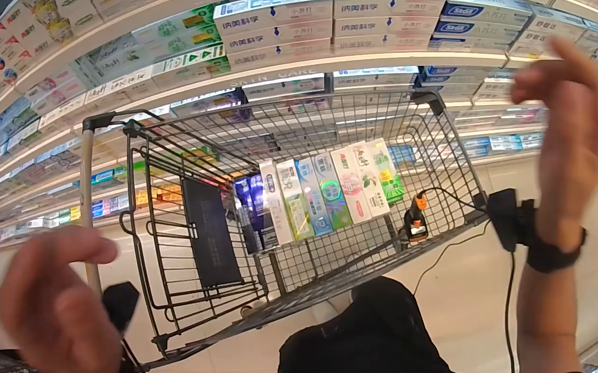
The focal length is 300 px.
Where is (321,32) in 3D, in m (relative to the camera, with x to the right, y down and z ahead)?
(0.034, -0.309, 0.542)

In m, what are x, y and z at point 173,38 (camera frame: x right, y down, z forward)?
(-0.280, -0.310, 0.539)

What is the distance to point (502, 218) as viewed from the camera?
8.99 inches

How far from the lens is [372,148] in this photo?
83.5 cm

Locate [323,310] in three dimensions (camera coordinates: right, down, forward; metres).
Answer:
(0.089, 0.522, 1.178)

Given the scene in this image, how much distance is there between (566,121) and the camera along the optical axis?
0.115 m

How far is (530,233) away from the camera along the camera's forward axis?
0.657ft

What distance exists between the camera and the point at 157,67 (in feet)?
1.921

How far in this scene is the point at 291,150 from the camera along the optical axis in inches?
34.33

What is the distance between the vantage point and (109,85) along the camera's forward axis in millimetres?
594

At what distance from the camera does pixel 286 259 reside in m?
0.895

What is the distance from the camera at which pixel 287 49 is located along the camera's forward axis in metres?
0.580
